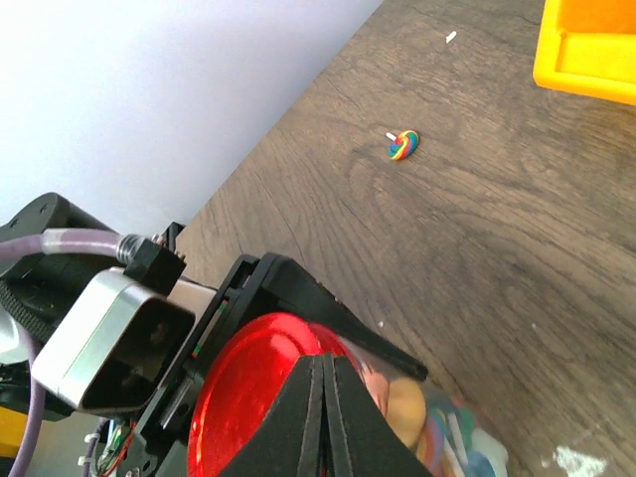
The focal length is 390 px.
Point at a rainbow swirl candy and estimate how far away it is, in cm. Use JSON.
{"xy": [407, 141], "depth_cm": 31.5}
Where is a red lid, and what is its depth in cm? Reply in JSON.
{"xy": [248, 375], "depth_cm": 12.6}
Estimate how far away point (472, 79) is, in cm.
30.8
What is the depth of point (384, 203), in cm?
30.9
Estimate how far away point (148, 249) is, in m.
0.144
